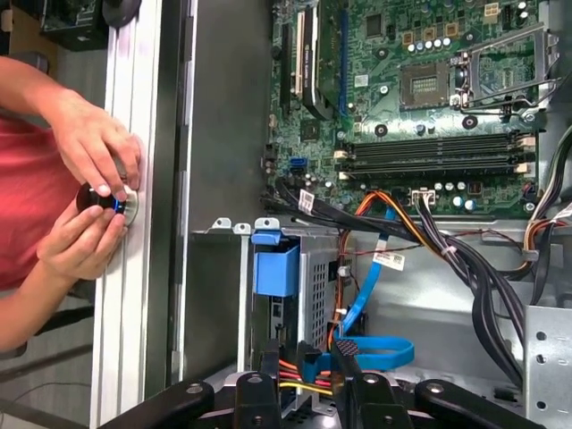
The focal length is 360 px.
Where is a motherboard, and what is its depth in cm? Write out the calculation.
Location: (407, 98)
Edge pixels: (271, 104), (542, 110)
Size in pixels = √((542 − 271)² + (110 − 104)²) = 271 px
True size ≈ 24.8 cm
Distance = focal length × true size ÷ size in pixels = 360 × 24.8 ÷ 271 = 32.9 cm
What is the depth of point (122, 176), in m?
0.476
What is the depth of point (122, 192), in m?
0.454
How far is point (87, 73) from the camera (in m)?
1.802
